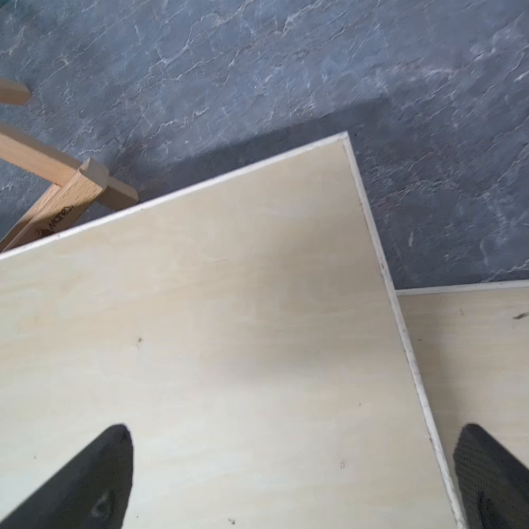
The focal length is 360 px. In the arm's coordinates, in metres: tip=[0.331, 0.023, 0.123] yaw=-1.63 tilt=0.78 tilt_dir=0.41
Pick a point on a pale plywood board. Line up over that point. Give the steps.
Pale plywood board: at (200, 319)
Going straight down, the gripper lands at: (365, 406)
Gap right in the picture ~ -0.075 m
Gap up in the picture ~ 0.036 m
Picture right, in the arm's axes = (cos(yaw), sin(yaw)) = (cos(-1.63), sin(-1.63)) = (-0.059, -0.998)
Picture up, in the arm's axes = (-sin(yaw), cos(yaw)) = (0.998, -0.059)
Move = gap right * picture right + gap up * picture up = -0.075 * (-0.059, -0.998) + 0.036 * (0.998, -0.059) = (0.040, 0.073) m
Target = tip + move = (0.331, 0.023) + (0.040, 0.073) = (0.371, 0.096) m
Distance to move = sqrt(0.040**2 + 0.073**2) = 0.083 m
Lined up before moving (within 0.02 m)? 0.083 >= 0.02, so no
